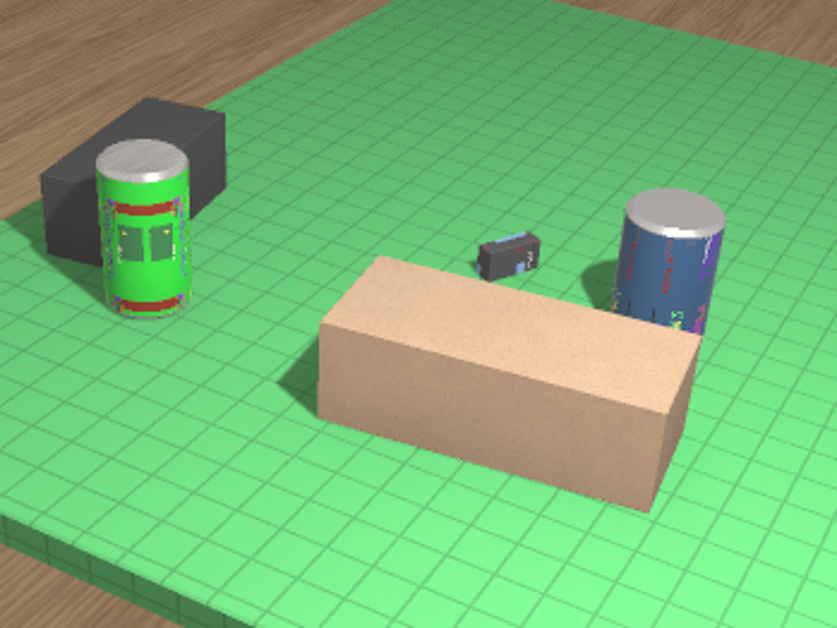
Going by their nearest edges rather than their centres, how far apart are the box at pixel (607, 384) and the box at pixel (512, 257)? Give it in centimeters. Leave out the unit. 13.0
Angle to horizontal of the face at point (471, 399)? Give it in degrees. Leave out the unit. 90
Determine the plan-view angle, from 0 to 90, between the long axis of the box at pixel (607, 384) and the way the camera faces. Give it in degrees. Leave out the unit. 70
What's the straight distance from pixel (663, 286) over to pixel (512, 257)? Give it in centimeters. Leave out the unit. 15.9
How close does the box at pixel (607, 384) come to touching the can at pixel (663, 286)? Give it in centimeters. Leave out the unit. 8.0
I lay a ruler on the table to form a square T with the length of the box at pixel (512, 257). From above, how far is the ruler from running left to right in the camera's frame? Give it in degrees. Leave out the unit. 54
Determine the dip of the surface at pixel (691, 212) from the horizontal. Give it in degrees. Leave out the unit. 0
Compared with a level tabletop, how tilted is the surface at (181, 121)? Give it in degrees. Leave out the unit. 0
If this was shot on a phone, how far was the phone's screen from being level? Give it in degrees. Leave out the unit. 58
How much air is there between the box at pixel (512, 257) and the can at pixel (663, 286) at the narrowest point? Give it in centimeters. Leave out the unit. 8.9
